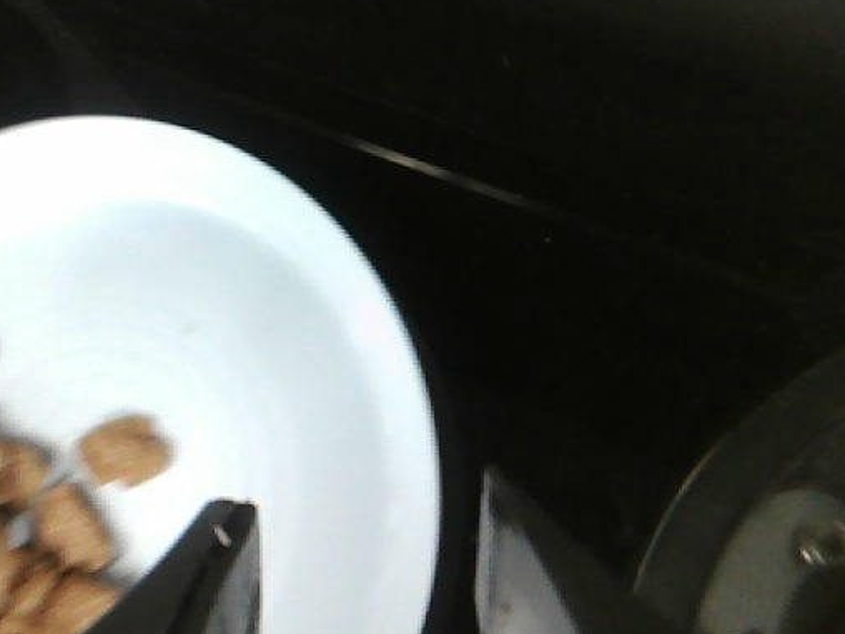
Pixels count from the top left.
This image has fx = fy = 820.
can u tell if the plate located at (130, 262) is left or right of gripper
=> left
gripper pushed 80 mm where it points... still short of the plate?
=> yep
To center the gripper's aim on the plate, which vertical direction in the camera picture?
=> up
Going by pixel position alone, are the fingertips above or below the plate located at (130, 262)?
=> below
